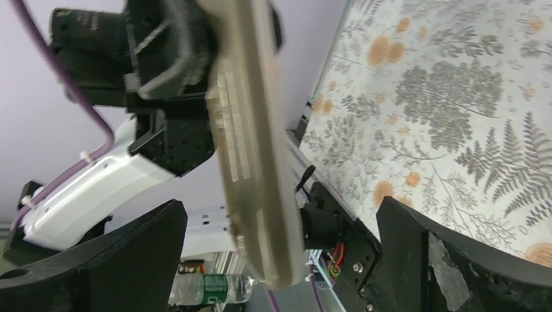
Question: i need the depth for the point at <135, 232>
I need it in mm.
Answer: 104 millimeters

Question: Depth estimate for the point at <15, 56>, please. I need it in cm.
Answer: 59.8 centimeters

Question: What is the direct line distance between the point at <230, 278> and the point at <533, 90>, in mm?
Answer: 688 millimeters

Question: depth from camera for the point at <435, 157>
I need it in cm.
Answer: 42.7 centimeters

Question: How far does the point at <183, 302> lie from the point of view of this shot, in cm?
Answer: 76.5 centimeters

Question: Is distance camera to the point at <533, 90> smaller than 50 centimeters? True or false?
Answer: true

